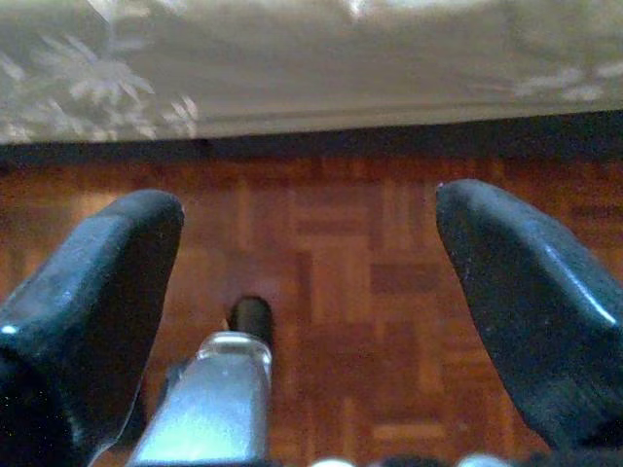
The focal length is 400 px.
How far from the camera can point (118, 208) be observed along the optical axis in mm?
77

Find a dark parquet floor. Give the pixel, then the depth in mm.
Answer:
[350, 293], 705 mm

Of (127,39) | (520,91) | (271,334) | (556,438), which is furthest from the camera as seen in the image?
(271,334)

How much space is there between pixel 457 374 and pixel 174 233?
72.4 centimetres

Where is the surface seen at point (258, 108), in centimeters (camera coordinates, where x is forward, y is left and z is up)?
(45.9, 6.3, 14.4)

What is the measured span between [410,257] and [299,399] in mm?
326

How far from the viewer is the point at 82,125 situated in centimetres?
47.3

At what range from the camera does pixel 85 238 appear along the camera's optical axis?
0.222ft

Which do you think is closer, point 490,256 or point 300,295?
point 490,256

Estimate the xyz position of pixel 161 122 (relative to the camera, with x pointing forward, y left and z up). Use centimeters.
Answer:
(47.9, 18.5, 13.4)

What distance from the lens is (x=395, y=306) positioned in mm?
707

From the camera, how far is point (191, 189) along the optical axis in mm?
692

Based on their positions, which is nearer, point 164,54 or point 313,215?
point 164,54

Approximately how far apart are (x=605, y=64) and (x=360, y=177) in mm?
369

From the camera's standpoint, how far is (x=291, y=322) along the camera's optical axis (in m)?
0.705

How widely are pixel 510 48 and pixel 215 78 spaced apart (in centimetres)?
29.1

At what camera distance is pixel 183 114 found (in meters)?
0.465

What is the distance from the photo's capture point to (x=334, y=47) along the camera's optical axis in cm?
35.6
